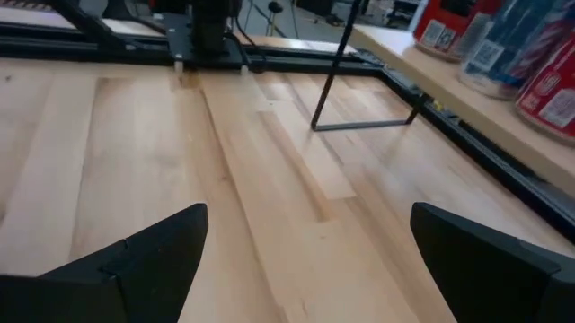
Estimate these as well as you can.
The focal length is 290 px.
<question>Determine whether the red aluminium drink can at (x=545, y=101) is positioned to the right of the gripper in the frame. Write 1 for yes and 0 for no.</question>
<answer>1</answer>
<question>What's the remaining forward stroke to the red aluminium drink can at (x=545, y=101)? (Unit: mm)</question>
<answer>107 millimetres.</answer>
